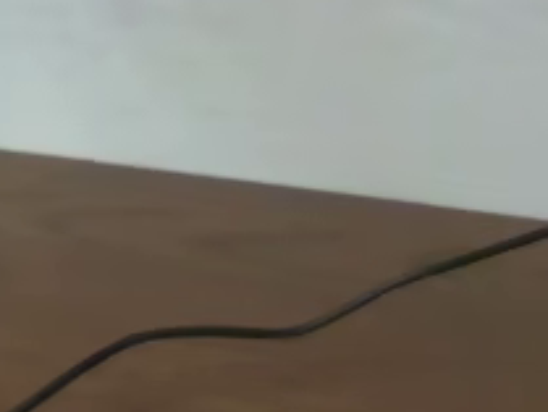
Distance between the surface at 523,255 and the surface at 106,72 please 31.3 cm
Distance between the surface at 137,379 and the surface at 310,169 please 25.9 cm
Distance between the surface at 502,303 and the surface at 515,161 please 14.2 cm
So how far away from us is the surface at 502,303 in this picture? 48.4 cm
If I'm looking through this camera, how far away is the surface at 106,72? 61.6 cm
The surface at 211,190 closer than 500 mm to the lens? no
